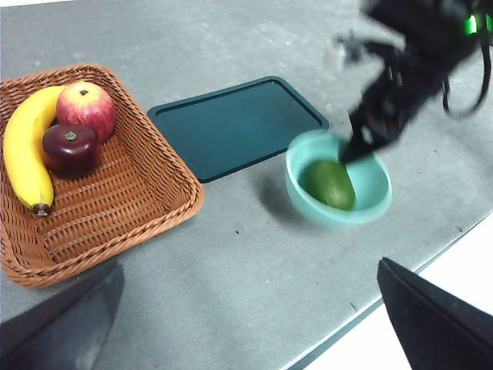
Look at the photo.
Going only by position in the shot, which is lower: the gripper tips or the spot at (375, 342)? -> The spot at (375, 342)
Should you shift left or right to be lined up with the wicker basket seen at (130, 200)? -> Left
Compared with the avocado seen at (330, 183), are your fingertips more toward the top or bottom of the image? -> Bottom
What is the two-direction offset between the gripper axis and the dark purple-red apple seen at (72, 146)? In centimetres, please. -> Left: 19.9 centimetres, down: 2.4 centimetres
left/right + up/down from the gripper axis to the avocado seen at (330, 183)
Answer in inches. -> Right: 3.6 inches, down: 2.8 inches
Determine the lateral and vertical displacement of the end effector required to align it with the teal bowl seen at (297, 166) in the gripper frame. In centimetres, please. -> Right: 5.5 centimetres, down: 5.7 centimetres
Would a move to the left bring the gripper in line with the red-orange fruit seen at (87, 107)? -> Yes
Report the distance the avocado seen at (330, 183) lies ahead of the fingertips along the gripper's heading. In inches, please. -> 11.0 inches
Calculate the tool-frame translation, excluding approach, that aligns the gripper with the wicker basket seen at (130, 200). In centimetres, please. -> Left: 14.8 centimetres, down: 9.5 centimetres
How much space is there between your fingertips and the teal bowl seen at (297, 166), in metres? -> 0.314 metres
